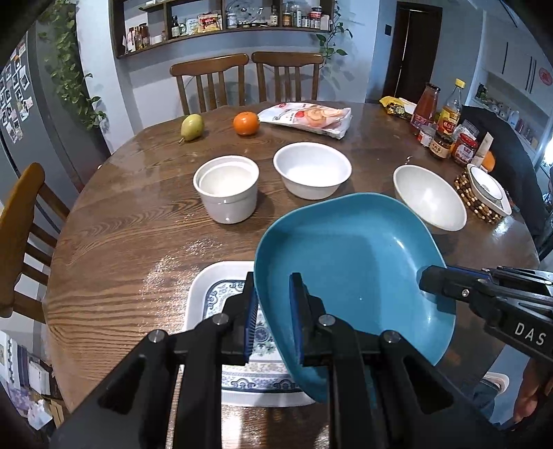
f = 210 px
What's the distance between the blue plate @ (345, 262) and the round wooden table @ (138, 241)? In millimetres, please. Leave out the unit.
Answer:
282
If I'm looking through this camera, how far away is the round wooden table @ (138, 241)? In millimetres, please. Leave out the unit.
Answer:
264
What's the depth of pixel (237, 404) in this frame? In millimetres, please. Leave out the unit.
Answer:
145
